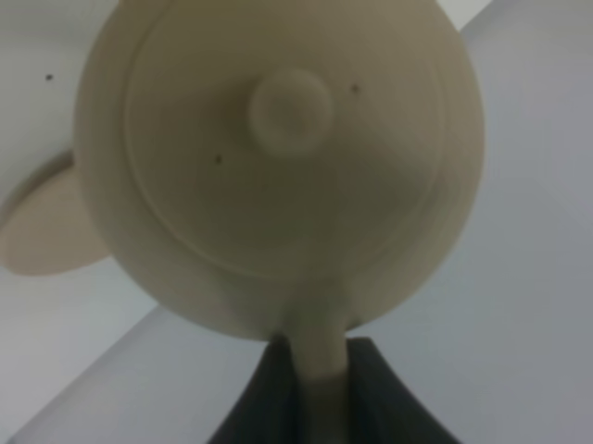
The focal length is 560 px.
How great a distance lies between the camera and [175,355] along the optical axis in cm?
54.7

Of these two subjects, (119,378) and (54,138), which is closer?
(54,138)

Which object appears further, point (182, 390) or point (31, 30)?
point (182, 390)

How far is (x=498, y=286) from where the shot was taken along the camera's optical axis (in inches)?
18.23

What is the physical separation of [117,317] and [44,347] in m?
0.064

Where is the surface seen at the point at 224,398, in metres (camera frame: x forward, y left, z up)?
(0.535, 0.070, -0.166)

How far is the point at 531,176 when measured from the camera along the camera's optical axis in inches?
17.97

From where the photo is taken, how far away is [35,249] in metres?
0.291

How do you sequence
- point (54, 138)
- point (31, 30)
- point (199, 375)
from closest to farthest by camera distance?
1. point (31, 30)
2. point (54, 138)
3. point (199, 375)

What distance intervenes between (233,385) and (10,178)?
35.4cm

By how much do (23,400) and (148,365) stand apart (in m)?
0.110

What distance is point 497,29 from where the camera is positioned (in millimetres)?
472

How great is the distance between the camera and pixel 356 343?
11.2cm

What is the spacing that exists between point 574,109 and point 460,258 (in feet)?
0.479

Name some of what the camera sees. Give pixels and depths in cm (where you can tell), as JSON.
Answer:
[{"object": "brown teapot", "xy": [279, 157]}, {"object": "flat tan disc", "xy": [42, 232], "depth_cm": 28.3}]

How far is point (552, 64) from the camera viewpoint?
453mm

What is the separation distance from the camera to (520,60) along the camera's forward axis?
464 mm

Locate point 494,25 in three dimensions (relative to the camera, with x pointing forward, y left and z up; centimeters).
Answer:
(47.2, -16.2, 16.4)
